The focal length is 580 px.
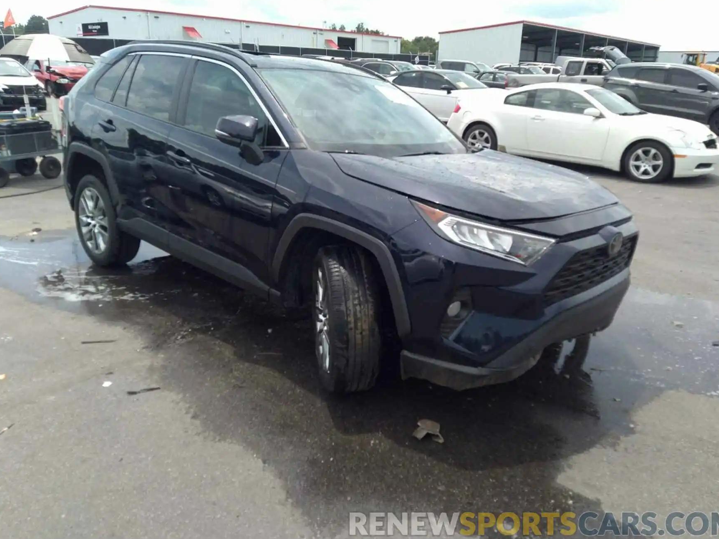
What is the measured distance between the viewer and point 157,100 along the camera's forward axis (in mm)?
4343

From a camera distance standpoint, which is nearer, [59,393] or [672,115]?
[59,393]

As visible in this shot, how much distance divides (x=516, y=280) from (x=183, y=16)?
50958 millimetres

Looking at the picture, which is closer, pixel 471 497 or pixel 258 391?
pixel 471 497

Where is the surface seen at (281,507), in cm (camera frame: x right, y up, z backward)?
(-33, -102, -251)

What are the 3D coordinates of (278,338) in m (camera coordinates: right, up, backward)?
(-0.56, -0.48, -4.06)

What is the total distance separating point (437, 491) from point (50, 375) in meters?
2.42

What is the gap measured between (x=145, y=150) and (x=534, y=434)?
327 centimetres

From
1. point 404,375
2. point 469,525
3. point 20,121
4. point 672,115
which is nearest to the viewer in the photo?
point 469,525

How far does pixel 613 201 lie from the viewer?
3325 millimetres

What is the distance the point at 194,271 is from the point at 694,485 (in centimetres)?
418

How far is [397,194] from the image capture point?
287cm

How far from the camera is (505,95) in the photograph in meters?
11.2

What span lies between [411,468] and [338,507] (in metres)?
0.43

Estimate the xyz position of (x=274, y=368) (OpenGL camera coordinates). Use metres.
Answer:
(-0.53, -0.62, -3.66)

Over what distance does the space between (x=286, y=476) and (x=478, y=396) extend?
1.28 metres

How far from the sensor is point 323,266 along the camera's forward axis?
122 inches

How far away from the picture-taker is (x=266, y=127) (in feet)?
11.4

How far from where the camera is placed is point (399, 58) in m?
49.7

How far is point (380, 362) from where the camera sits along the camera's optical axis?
309cm

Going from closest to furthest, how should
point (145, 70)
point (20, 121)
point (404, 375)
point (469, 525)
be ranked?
point (469, 525) → point (404, 375) → point (145, 70) → point (20, 121)

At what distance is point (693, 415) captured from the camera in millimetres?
3285

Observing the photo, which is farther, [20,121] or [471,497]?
[20,121]
